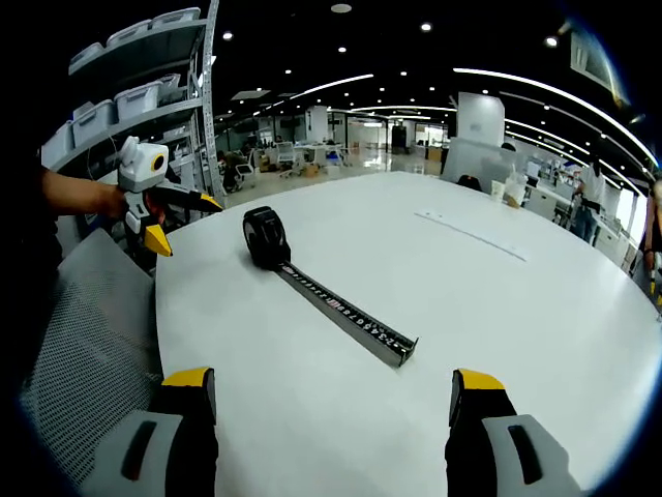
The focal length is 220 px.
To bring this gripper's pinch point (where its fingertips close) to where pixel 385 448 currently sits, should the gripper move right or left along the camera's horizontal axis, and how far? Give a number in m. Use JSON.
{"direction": "right", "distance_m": 0.034}

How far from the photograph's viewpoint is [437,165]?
15.407 feet

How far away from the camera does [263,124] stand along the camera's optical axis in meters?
4.52

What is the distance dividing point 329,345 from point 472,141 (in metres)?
1.25

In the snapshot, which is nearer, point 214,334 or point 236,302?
point 214,334

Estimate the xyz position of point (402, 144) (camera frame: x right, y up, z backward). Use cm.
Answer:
(169.8, 296.8, -464.4)

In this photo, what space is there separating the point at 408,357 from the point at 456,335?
6.8cm

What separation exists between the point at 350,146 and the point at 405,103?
1988mm

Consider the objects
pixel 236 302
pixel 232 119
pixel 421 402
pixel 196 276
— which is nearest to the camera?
pixel 421 402

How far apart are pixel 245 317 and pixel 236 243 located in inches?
8.10

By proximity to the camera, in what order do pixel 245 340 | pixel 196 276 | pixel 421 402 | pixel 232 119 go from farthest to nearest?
pixel 232 119, pixel 196 276, pixel 245 340, pixel 421 402

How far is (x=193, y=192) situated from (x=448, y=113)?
606.2 centimetres

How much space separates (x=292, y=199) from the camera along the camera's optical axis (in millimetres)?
622

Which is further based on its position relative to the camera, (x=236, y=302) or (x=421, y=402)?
(x=236, y=302)

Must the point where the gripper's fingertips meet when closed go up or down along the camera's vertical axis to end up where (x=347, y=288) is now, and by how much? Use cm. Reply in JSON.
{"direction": "up", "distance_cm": 3.1}

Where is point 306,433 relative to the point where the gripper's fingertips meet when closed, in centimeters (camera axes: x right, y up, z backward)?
(-2.5, -6.8, -0.6)

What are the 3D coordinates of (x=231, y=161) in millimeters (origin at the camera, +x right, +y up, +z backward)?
(-1755, 1764, -3139)

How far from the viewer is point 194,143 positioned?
108.0 centimetres

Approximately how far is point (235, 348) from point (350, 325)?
12.3 centimetres

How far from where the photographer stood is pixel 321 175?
3.86 meters

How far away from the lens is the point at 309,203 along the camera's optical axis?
1.894 feet

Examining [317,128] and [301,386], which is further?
[317,128]

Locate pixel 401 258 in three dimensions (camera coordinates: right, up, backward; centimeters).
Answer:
(10.8, 1.0, -33.9)

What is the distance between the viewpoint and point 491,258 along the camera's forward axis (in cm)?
34.1

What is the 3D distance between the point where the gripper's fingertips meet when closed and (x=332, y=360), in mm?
72

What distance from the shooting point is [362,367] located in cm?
18.5

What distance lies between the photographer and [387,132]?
456.5 cm
